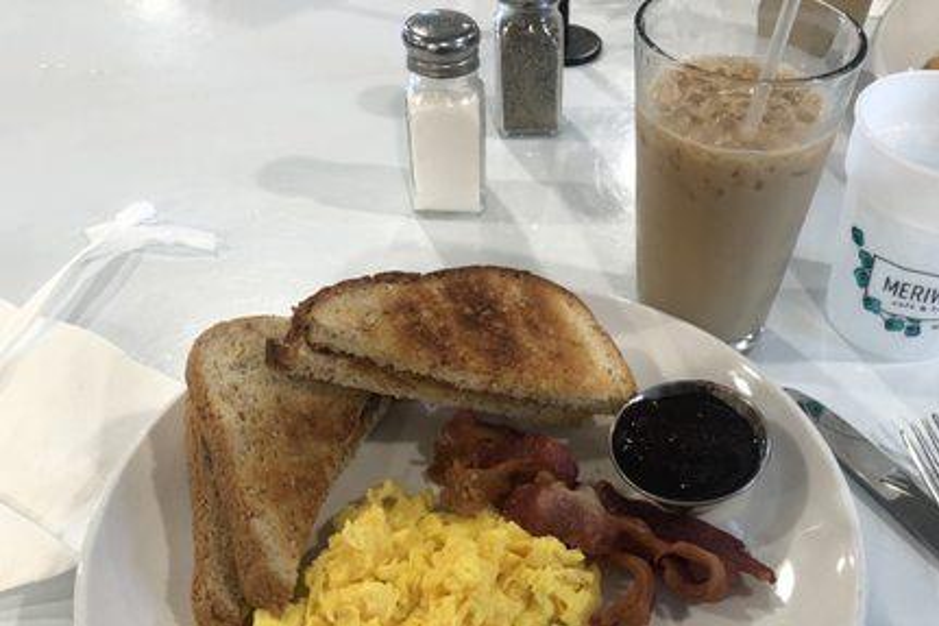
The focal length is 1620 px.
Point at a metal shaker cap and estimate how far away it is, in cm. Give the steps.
Pixel: (441, 44)
Endpoints: (404, 33), (478, 53)
Span in the image = sqrt((478 - 404)^2 + (53 - 33)^2) = 77 px
True span: about 3.4 cm
Depth = focal length * true span / span in the image = 1620 * 3.4 / 77 = 71.5 cm
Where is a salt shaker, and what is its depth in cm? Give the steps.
Pixel: (445, 112)
Endpoints: (441, 9), (449, 210)
Span in the image = sqrt((449 - 441)^2 + (210 - 9)^2) = 201 px
True span: about 9.3 cm
Depth = focal length * true span / span in the image = 1620 * 9.3 / 201 = 75.0 cm
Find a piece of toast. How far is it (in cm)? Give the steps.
Pixel: (462, 341)
Endpoints: (293, 323), (624, 363)
Span in the image = sqrt((624 - 293)^2 + (363 - 323)^2) = 333 px
True span: about 13.3 cm
Depth = focal length * true span / span in the image = 1620 * 13.3 / 333 = 64.7 cm
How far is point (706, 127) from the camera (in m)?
0.652
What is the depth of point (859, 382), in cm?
70.5
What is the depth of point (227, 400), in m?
0.624
